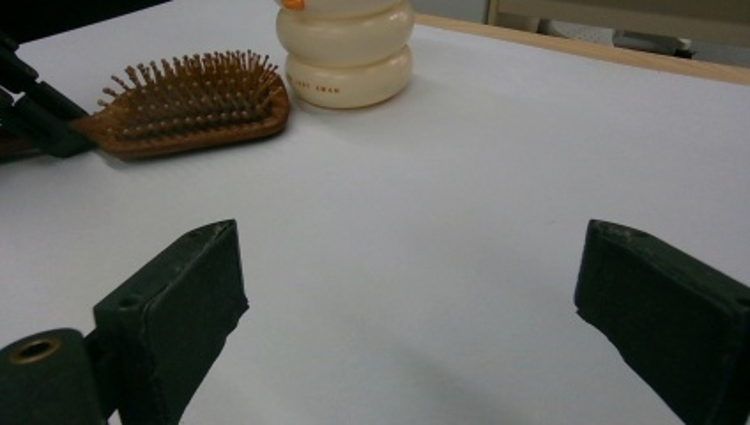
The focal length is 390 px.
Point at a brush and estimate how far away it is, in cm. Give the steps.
Position in the image: (197, 101)
Edges: (70, 122), (283, 87)
Apparent size = sqrt((283 - 70)**2 + (122 - 87)**2) = 216 px
True size ~ 14.9 cm
Distance = focal length * true size / apparent size = 390 * 14.9 / 216 = 26.9 cm
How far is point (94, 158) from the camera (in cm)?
26.3
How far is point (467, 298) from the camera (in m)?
0.17
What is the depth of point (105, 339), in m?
0.06
